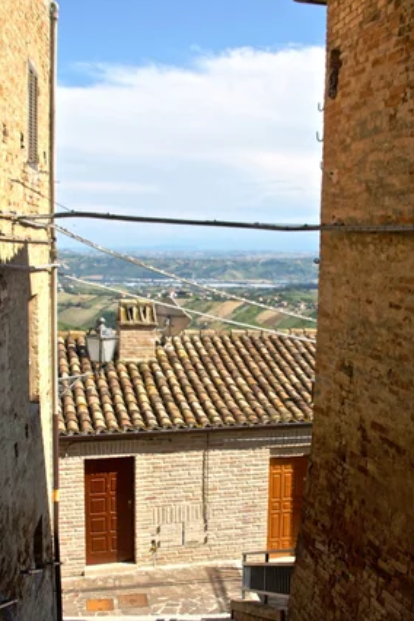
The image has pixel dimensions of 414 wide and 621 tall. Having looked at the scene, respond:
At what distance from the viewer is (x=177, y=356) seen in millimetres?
15825

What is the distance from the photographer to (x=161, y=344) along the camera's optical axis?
16148 millimetres

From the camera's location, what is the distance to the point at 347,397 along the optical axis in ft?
22.0

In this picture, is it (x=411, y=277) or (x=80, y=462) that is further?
(x=80, y=462)

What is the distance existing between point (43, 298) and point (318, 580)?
17.5 ft

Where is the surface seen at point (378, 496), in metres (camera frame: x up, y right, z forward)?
(-1.58, 1.46, 6.10)

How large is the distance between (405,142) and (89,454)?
31.3 ft

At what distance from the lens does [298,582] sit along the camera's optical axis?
7.59 m

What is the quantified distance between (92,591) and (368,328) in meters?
9.21

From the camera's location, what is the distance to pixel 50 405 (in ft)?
36.1

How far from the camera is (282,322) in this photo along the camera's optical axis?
2393 inches

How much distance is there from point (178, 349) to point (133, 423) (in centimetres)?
300

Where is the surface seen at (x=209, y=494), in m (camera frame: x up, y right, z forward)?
(-3.63, 0.04, 14.13)

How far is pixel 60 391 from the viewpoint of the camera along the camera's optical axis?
14.1 m

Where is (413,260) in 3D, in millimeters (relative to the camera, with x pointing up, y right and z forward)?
(385, 1591, 5626)

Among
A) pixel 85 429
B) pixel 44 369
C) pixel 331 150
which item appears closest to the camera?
pixel 331 150

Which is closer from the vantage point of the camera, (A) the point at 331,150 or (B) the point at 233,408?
(A) the point at 331,150

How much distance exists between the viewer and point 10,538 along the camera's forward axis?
7.40 meters

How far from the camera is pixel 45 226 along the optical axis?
26.4 feet

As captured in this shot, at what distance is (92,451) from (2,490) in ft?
21.6

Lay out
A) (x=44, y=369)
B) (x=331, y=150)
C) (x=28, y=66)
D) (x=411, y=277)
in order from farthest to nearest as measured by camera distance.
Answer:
(x=44, y=369), (x=28, y=66), (x=331, y=150), (x=411, y=277)

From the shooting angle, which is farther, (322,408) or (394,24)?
(322,408)

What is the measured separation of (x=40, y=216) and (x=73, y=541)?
865 centimetres
